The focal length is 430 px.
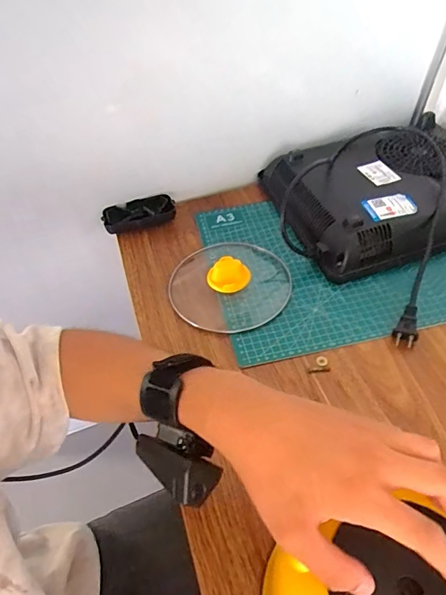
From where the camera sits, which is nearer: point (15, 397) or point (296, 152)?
point (15, 397)

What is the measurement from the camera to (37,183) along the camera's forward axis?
0.622 meters

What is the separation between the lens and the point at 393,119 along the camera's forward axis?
0.762 metres

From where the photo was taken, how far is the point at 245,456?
26.2 cm

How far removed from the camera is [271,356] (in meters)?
0.506

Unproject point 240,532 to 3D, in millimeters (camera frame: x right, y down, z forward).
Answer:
(16, 208, 384)

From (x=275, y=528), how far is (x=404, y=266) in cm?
42.3

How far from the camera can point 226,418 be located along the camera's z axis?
0.270m

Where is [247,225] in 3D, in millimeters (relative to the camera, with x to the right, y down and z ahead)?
(38, -111, 669)

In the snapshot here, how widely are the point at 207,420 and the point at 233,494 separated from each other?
0.566ft

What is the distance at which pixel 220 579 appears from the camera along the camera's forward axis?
0.361 metres

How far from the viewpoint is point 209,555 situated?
373mm

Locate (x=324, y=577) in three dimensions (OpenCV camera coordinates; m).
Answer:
(0.056, 0.155, 0.240)

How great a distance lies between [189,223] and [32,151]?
9.66 inches

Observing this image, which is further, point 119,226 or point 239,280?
point 119,226

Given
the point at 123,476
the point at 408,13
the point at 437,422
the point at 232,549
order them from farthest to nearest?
the point at 123,476 > the point at 408,13 > the point at 437,422 > the point at 232,549

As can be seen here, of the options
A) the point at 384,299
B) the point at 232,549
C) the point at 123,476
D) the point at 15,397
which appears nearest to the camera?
the point at 15,397

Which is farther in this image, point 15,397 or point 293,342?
point 293,342

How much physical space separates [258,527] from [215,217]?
44.7 centimetres

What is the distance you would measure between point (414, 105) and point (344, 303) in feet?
1.394

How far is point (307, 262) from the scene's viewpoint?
60.0 cm

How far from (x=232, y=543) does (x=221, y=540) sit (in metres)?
0.010

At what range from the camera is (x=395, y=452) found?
0.258 metres
